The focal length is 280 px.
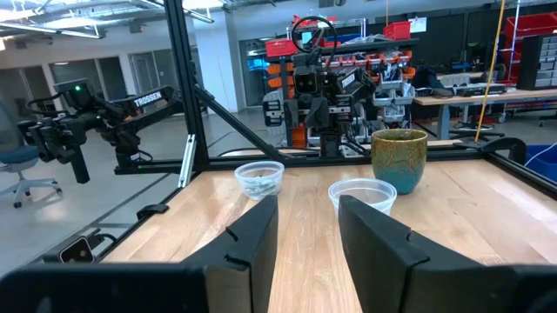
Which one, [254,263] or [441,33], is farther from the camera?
[441,33]

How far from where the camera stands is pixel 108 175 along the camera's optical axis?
12.407 feet

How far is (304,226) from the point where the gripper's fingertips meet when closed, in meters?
0.369

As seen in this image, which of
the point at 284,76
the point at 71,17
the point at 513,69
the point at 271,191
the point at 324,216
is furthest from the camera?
the point at 71,17

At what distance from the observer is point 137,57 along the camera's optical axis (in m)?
5.265

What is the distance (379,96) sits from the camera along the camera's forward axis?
2162mm

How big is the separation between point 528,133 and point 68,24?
718.6 centimetres

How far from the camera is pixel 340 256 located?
0.382m

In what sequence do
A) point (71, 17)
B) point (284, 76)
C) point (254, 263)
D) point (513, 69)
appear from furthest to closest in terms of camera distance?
point (71, 17) → point (513, 69) → point (284, 76) → point (254, 263)

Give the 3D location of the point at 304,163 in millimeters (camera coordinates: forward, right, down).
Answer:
(740, 63, 12)

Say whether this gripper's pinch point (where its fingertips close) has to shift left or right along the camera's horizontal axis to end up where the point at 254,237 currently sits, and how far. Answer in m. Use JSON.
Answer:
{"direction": "left", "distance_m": 0.017}

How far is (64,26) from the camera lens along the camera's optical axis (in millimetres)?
4934

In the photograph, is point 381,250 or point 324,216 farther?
point 324,216

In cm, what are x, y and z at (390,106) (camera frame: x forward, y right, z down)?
(213.6, 84.1, -39.6)

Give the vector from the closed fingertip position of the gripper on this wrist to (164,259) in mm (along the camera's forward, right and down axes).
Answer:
(307, -182, 132)

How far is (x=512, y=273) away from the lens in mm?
36

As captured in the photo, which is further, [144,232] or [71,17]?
[71,17]

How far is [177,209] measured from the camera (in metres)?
0.573

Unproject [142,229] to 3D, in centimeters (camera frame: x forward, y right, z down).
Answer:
(50.9, -25.1, 12.9)

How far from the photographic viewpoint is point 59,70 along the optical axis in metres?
5.128

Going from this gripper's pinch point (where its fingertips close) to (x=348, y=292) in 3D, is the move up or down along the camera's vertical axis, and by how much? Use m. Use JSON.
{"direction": "down", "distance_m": 0.136}

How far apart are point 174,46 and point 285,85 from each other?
202.1 cm

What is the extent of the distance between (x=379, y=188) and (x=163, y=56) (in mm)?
5732

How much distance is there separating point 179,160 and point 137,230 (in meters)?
0.358

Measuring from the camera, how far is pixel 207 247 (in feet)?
0.214

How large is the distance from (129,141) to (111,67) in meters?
5.456

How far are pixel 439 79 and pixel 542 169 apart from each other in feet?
3.364
